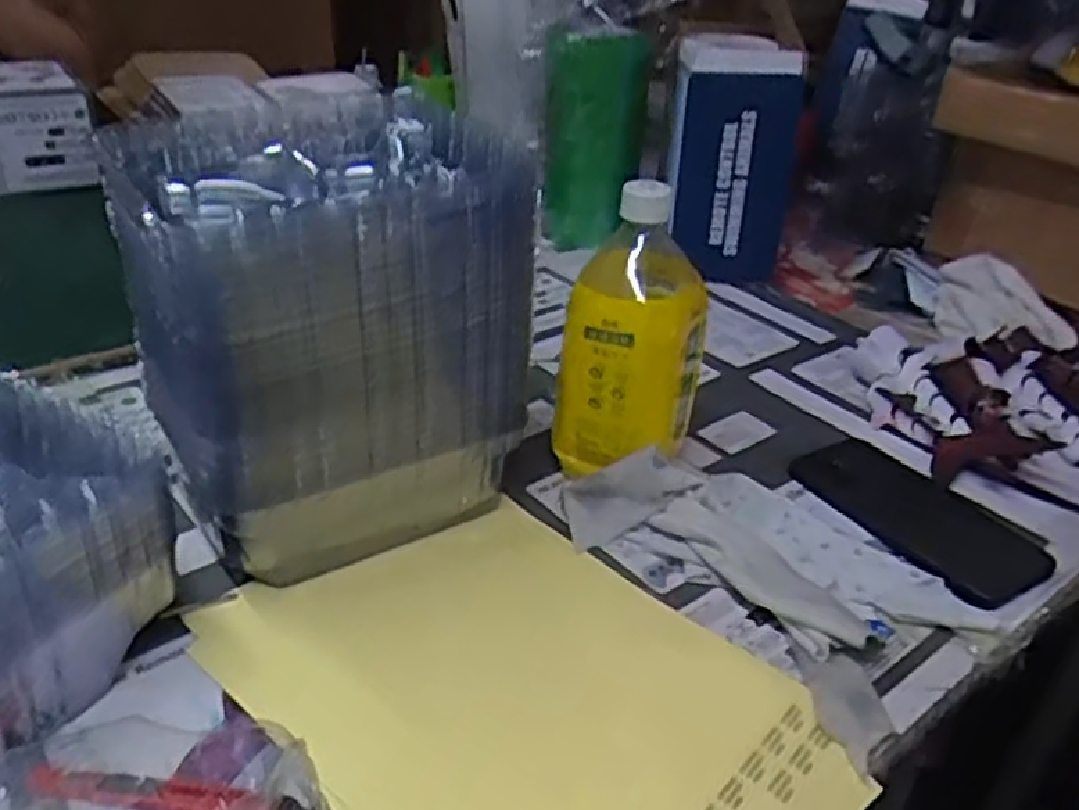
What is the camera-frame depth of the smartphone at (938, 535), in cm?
61.7
